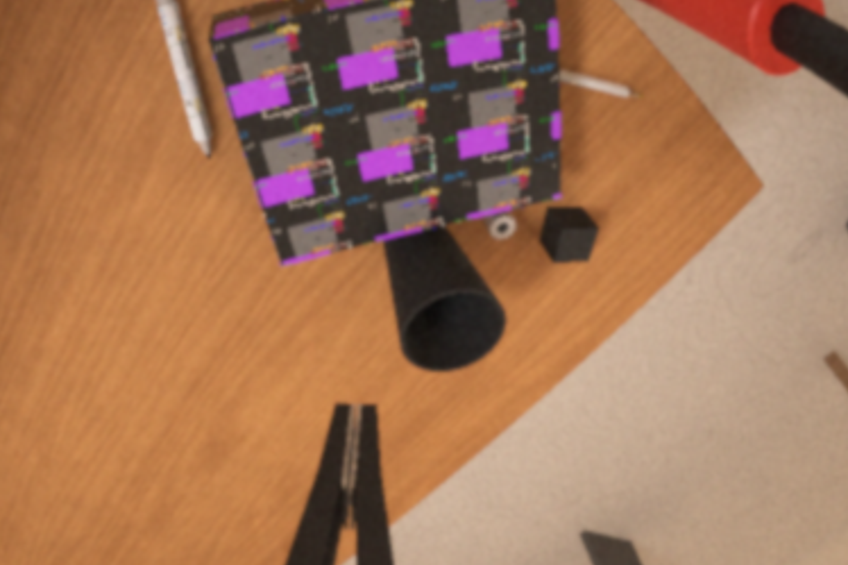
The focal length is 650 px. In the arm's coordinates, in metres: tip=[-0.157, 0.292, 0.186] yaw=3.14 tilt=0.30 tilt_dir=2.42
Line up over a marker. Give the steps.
Marker: at (184, 64)
Going straight down, the gripper lands at: (289, 103)
Error right in the image ≈ -0.063 m
Error up in the image ≈ 0.017 m
Image right, in the arm's axes = (cos(yaw), sin(yaw)) = (cos(3.14), sin(3.14)) = (-1.000, 0.002)
Image up, in the arm's axes = (-sin(yaw), cos(yaw)) = (-0.002, -1.000)
Move = error right × image right + error up × image up = -0.063 × (-1.000, 0.002) + 0.017 × (-0.002, -1.000) = (0.063, -0.017) m
New position = tip + move = (-0.157, 0.292) + (0.063, -0.017) = (-0.094, 0.275) m
Distance to move = √(0.063² + (-0.017)²) = 0.065 m
Lined up to begin with (within 0.02 m)? 0.065 ≥ 0.02, so no
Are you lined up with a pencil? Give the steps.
Pencil: at (597, 85)
Going straight down, the gripper lands at: (289, 103)
Error right in the image ≈ 0.225 m
Error up in the image ≈ -0.015 m, ignoring height (the point only appears above the landing spot because of the viewpoint)
Image right, in the arm's axes = (cos(yaw), sin(yaw)) = (cos(3.14), sin(3.14)) = (-1.000, 0.002)
Image up, in the arm's axes = (-sin(yaw), cos(yaw)) = (-0.002, -1.000)
Move = error right × image right + error up × image up = 0.225 × (-1.000, 0.002) + (-0.015) × (-0.002, -1.000) = (-0.225, 0.015) m
New position = tip + move = (-0.157, 0.292) + (-0.225, 0.015) = (-0.382, 0.307) m
Distance to move = √((-0.225)² + 0.015²) = 0.225 m
Lined up (within 0.02 m)? 0.225 ≥ 0.02, so no
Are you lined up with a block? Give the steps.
Block: at (567, 234)
Going straight down, the gripper lands at: (289, 103)
Error right in the image ≈ 0.209 m
Error up in the image ≈ -0.132 m
Image right, in the arm's axes = (cos(yaw), sin(yaw)) = (cos(3.14), sin(3.14)) = (-1.000, 0.002)
Image up, in the arm's axes = (-sin(yaw), cos(yaw)) = (-0.002, -1.000)
Move = error right × image right + error up × image up = 0.209 × (-1.000, 0.002) + (-0.132) × (-0.002, -1.000) = (-0.209, 0.132) m
New position = tip + move = (-0.157, 0.292) + (-0.209, 0.132) = (-0.366, 0.424) m
Distance to move = √((-0.209)² + 0.132²) = 0.247 m
Lined up (within 0.02 m)? 0.247 ≥ 0.02, so no
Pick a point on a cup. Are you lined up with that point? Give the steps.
Cup: at (450, 318)
Going straight down, the gripper lands at: (289, 103)
Error right in the image ≈ 0.105 m
Error up in the image ≈ -0.174 m
Image right, in the arm's axes = (cos(yaw), sin(yaw)) = (cos(3.14), sin(3.14)) = (-1.000, 0.002)
Image up, in the arm's axes = (-sin(yaw), cos(yaw)) = (-0.002, -1.000)
Move = error right × image right + error up × image up = 0.105 × (-1.000, 0.002) + (-0.174) × (-0.002, -1.000) = (-0.105, 0.174) m
New position = tip + move = (-0.157, 0.292) + (-0.105, 0.174) = (-0.262, 0.466) m
Distance to move = √((-0.105)² + 0.174²) = 0.203 m
Lined up (within 0.02 m)? 0.203 ≥ 0.02, so no
